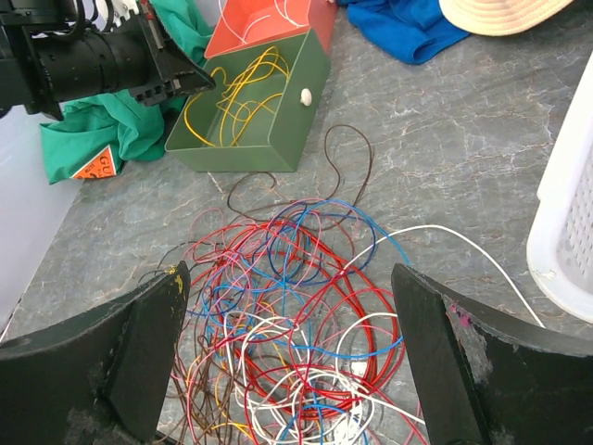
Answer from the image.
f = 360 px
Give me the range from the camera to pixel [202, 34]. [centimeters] About 64.0 centimeters.
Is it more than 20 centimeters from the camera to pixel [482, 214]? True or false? true
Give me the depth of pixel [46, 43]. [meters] 0.320 meters.
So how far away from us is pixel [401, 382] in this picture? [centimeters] Maybe 29.8 centimeters.
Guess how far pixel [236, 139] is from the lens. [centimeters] It's roughly 54.4 centimeters from the lens.
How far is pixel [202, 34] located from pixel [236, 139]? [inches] About 9.6 inches.
